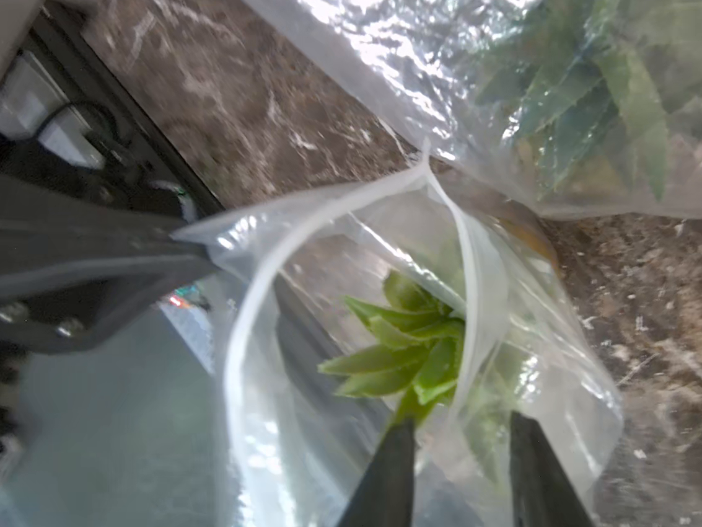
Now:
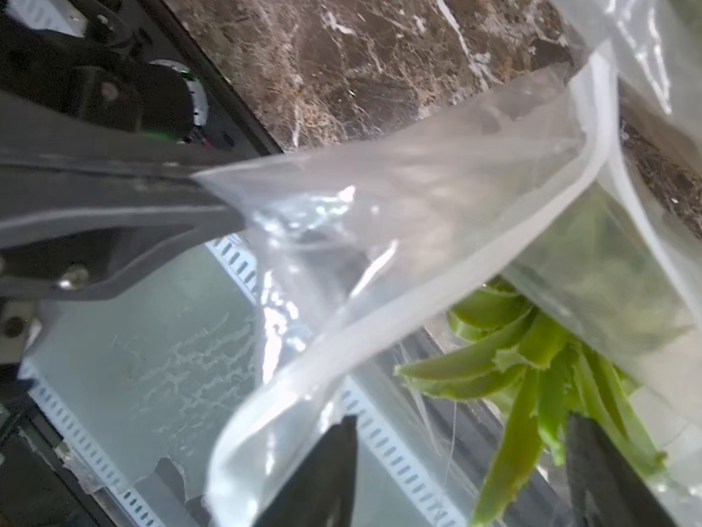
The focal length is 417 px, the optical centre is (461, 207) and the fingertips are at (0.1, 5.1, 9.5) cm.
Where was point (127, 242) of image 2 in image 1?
[114, 294]
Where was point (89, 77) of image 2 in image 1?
[91, 182]
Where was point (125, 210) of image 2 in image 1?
[124, 260]
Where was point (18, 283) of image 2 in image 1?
[33, 327]
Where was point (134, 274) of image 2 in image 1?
[115, 323]
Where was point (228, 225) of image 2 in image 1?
[195, 271]
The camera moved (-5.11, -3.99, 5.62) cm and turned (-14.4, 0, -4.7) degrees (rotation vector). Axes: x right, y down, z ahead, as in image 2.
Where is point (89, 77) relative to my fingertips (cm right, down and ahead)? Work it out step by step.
In image 1: (91, 182)
Lens distortion: small, but non-square pixels can throw off triangulation
Depth ~ 14.1 cm
Right of the camera ~ -12.6 cm
Down from the camera ~ -4.1 cm
From the fingertips = (right, down, depth) - fingertips = (-12.6, -4.1, 14.1) - (0.1, 5.1, 9.5) = (-12.7, -9.2, 4.6) cm
Between the fingers? no
